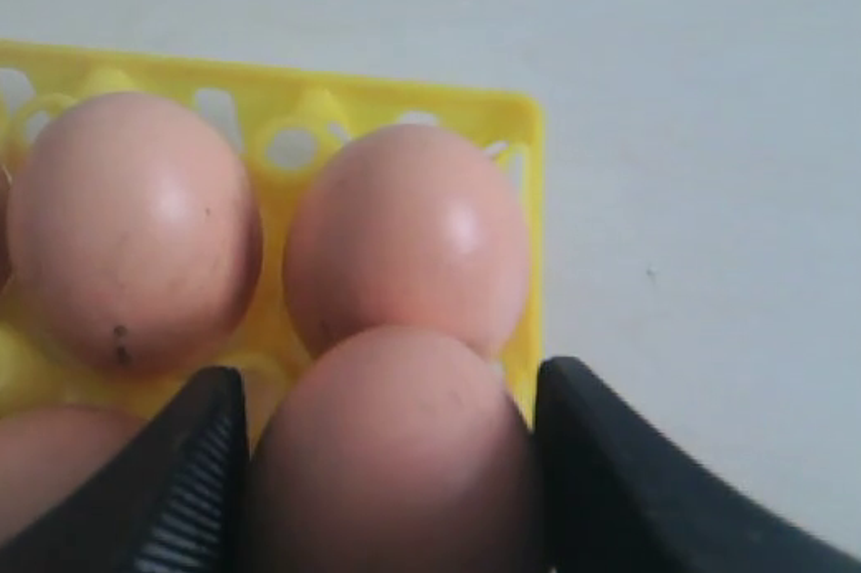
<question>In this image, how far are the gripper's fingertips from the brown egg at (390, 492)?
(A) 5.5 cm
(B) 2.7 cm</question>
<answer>B</answer>
